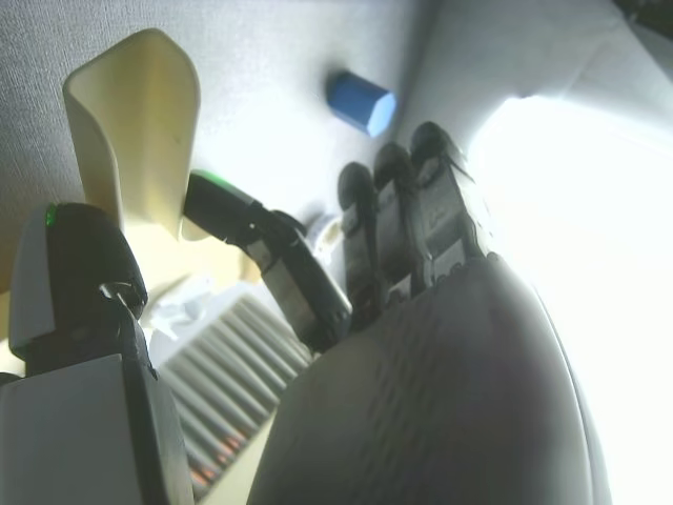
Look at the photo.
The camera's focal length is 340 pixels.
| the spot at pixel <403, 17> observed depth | 25.6 cm |
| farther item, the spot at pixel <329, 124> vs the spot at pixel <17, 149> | The spot at pixel <329, 124> |
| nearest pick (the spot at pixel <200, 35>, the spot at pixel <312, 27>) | The spot at pixel <200, 35> |
